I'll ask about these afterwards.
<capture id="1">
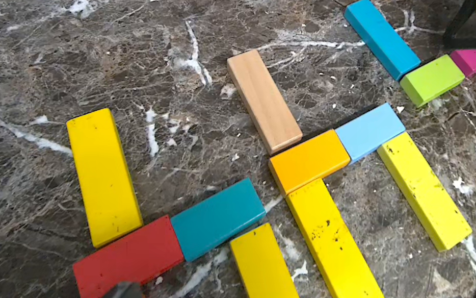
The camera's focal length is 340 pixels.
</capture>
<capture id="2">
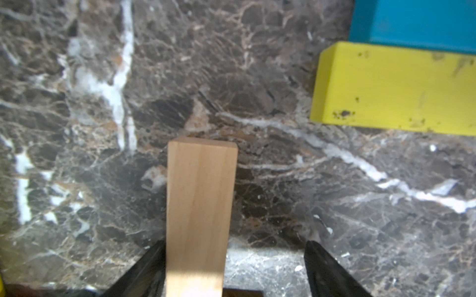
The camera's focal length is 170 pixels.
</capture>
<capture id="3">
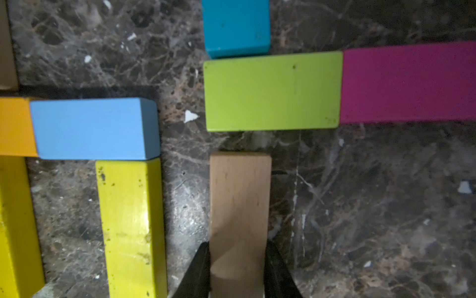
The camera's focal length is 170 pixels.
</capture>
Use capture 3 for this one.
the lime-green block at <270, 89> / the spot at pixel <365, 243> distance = 97 mm
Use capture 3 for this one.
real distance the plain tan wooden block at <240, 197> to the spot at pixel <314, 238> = 55 mm
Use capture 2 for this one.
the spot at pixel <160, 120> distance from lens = 81 mm
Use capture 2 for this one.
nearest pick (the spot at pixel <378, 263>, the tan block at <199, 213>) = The tan block at <199, 213>
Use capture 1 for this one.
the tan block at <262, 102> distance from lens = 289 mm
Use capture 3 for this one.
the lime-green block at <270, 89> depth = 75 mm
